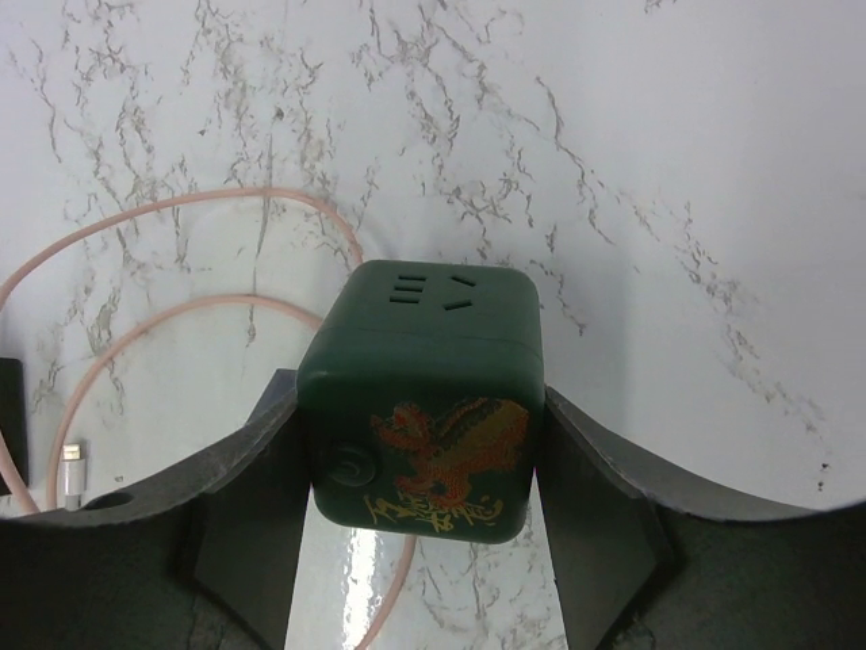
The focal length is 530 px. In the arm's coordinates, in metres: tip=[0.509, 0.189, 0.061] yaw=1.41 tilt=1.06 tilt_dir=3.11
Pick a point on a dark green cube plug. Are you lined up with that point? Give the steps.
Dark green cube plug: pixel (422, 371)
Going straight down, the gripper lands at: (423, 400)
Gap right in the picture ~ 0.008 m
Gap up in the picture ~ 0.005 m
Picture right, in the arm's axes = (cos(yaw), sin(yaw)) = (cos(1.41), sin(1.41)) = (0.160, 0.987)
Picture up, in the arm's axes = (-sin(yaw), cos(yaw)) = (-0.987, 0.160)
Move = gap right * picture right + gap up * picture up = 0.008 * (0.160, 0.987) + 0.005 * (-0.987, 0.160) = (-0.004, 0.009) m
New position = tip + move = (0.509, 0.189) + (-0.004, 0.009) = (0.505, 0.198) m
Distance to move = sqrt((-0.004)**2 + 0.009**2) = 0.010 m
Lined up (within 0.02 m)? 0.010 < 0.02, so yes
